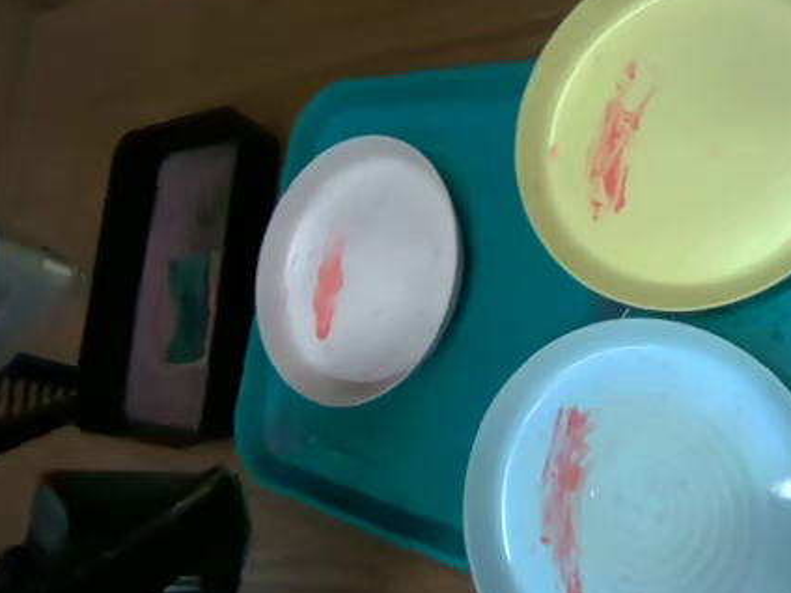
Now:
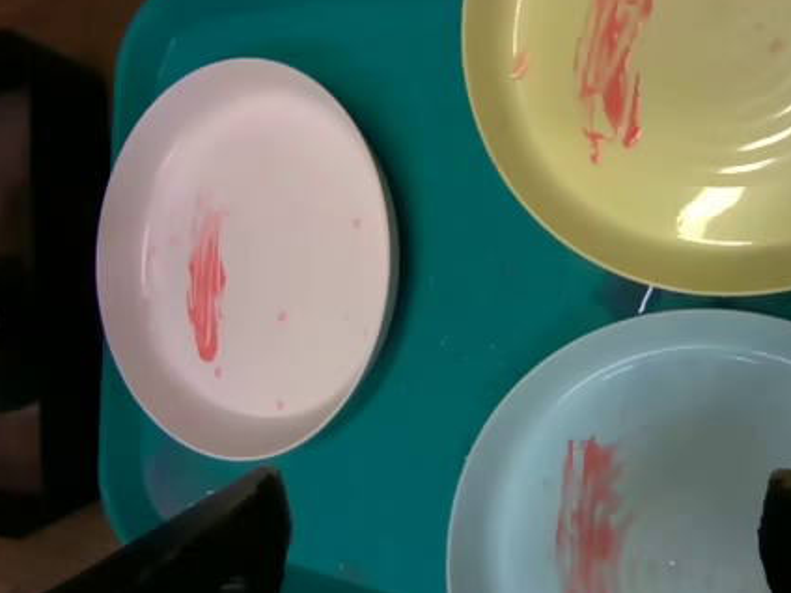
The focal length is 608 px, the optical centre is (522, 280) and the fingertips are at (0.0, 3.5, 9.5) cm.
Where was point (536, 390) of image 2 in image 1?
[539, 367]
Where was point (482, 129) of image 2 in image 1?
[522, 192]
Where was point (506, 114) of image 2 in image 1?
[540, 183]
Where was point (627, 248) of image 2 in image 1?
[609, 278]
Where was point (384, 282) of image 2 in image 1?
[449, 292]
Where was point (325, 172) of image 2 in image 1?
[420, 215]
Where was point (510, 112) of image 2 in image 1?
[542, 182]
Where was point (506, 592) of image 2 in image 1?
[503, 509]
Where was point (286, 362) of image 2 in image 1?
[374, 343]
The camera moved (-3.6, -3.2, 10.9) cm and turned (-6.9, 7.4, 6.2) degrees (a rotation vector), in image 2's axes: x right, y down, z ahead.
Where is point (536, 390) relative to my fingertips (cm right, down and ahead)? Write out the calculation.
Match in image 1: (539, 367)
Lens distortion: small
Corrected for the turn = (539, 367) rotated by (6.9, -7.4, -6.2) degrees = (466, 295)
Parallax in y = 295 - 390 = -95 px
Pixels from centre = 295 - 280 = 15 px
Depth = (focal length * move down - pixels from centre * move ahead) / parallax = (608 * (-3.2) - 15 * 10.9) / (-95) = (-1945.6 - 163.5) / (-95) = -2109.1 / (-95) = 22.2 cm
Right of the camera = (x - centre x) * depth / focal length = (536 - 522) * 22.2 / 608 = 0.5 cm
Down from the camera = (y - centre y) * depth / focal length = (390 - 280) * 22.2 / 608 = 4.0 cm
Offset = (right, down, depth) - fingertips = (0.5, 4.0, 22.2) - (0.0, 3.5, 9.5) = (0.5, 0.5, 12.7) cm
Between the fingers? no
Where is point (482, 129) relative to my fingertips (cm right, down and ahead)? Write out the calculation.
Match in image 1: (522, 192)
Lens distortion: small
Corrected for the turn = (522, 192) rotated by (6.9, -7.4, -6.2) degrees = (428, 119)
Parallax in x = 428 - 482 = -54 px
Pixels from centre = 428 - 522 = -94 px
Depth = (focal length * move right - pixels from centre * move ahead) / parallax = (608 * (-3.6) - (-94) * 10.9) / (-54) = (-2188.8 - (-1024.6)) / (-54) = -1164.2 / (-54) = 21.6 cm
Right of the camera = (x - centre x) * depth / focal length = (482 - 522) * 21.6 / 608 = -1.4 cm
Down from the camera = (y - centre y) * depth / focal length = (129 - 280) * 21.6 / 608 = -5.4 cm
Offset = (right, down, depth) - fingertips = (-1.4, -5.4, 21.6) - (0.0, 3.5, 9.5) = (-1.4, -8.9, 12.1) cm
Between the fingers? no
